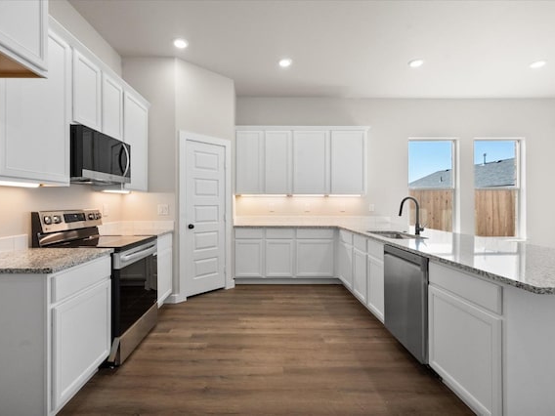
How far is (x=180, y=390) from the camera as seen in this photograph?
6.77 ft

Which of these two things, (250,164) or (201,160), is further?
(250,164)

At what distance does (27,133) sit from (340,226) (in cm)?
369

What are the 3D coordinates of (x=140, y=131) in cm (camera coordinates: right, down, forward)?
(-156, -87, 363)

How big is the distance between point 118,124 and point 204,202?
1.46 meters

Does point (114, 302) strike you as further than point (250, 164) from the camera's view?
No

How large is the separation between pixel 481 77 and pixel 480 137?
4.04ft

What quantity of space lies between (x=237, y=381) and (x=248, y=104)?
431 cm

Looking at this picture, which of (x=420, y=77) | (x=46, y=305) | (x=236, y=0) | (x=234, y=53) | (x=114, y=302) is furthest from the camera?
(x=420, y=77)

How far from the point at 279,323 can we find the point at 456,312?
1795 mm

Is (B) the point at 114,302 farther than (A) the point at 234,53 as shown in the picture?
No

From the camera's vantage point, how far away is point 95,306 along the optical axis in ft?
6.71

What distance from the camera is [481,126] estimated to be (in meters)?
5.57

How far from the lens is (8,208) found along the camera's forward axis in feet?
7.00

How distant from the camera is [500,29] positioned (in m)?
3.39

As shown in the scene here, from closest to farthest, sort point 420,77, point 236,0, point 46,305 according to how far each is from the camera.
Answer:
point 46,305
point 236,0
point 420,77

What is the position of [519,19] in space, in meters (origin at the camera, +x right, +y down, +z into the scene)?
(2.33, -1.82, 3.21)

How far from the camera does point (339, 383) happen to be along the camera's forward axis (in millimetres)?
2181

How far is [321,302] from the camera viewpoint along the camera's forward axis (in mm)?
3966

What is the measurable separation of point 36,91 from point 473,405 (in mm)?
3020

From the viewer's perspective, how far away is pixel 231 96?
4.59m

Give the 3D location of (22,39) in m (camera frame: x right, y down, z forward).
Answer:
(-1.19, -0.79, 1.48)

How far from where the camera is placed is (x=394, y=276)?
2.66 m
